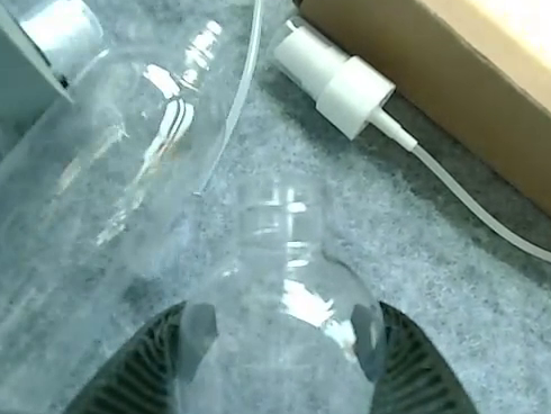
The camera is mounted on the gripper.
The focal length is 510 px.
Operator: Depth comparison between point (514, 45) and point (520, 325): which is farther? Answer in JSON.
Robot: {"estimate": "point (514, 45)"}
Operator: Depth comparison between point (434, 28) and point (372, 126): which is farther? Answer in JSON.
Robot: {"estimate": "point (372, 126)"}
Operator: What is the distance between the camera and point (363, 80), in inches? Answer in JSON.
Robot: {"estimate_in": 6.3}
Operator: Camera distance of point (399, 298), in inches? Answer in JSON.
Robot: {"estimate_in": 6.4}
Operator: Find the distance between point (322, 42) and the camera. (in inches) Answer in JSON.
Robot: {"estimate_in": 6.6}
Operator: Next, the distance between point (399, 298) and point (514, 45). (in inches) Answer in JSON.
Robot: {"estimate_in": 4.6}
